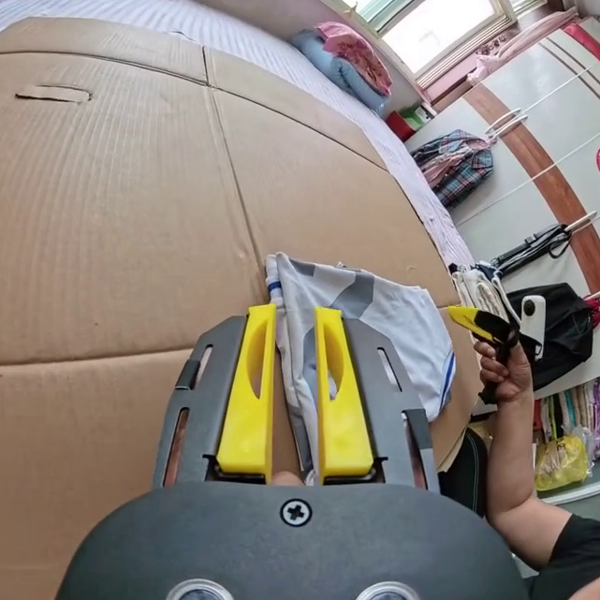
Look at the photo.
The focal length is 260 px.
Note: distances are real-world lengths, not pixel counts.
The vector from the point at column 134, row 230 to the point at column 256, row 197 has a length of 23.8 cm.
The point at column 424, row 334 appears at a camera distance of 54.6 cm.
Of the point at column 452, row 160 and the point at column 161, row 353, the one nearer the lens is the point at column 161, row 353.
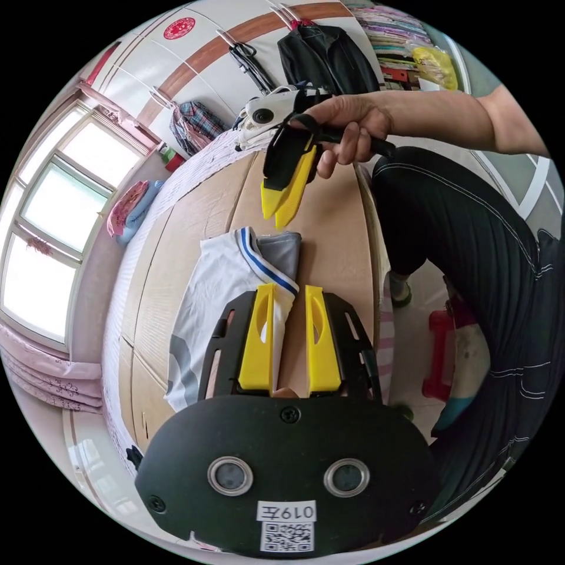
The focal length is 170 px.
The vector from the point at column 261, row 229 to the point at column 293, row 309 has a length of 21.7 cm.
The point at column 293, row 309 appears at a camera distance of 28.8 cm.
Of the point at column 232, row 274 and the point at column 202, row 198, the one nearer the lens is the point at column 232, row 274.
